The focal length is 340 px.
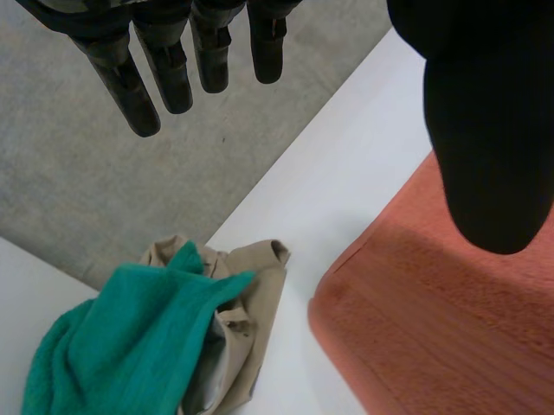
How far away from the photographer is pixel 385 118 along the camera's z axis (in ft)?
1.311

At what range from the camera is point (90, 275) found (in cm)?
61.1

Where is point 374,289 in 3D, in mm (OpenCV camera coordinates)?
(70, 57, 246)

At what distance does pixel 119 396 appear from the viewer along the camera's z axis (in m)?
0.310

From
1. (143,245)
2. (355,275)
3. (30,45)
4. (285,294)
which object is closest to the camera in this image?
(355,275)

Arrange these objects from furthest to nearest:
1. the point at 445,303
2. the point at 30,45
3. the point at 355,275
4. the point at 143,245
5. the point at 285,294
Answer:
the point at 143,245, the point at 30,45, the point at 285,294, the point at 355,275, the point at 445,303

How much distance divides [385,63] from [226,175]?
0.328m

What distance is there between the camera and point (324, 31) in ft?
1.993

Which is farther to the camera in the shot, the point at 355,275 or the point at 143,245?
the point at 143,245

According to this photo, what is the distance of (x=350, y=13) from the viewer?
2.005ft

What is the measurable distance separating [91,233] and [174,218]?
5.62 inches

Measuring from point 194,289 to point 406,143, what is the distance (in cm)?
26.5

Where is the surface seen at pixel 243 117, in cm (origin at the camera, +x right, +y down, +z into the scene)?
(-6.1, -16.8, 61.0)

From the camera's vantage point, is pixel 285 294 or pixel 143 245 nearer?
pixel 285 294

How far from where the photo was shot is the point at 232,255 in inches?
16.79

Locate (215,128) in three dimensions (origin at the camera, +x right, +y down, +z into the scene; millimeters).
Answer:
(-110, -146, 602)

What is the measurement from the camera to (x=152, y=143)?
58.0 cm

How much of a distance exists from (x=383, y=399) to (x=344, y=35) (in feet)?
1.996

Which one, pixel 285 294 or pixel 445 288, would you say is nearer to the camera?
pixel 445 288

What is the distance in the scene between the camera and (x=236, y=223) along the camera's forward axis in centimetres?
58.2

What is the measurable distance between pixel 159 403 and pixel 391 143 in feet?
1.034

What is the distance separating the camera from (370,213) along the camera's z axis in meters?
0.306

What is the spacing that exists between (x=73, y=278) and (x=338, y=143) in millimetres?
501
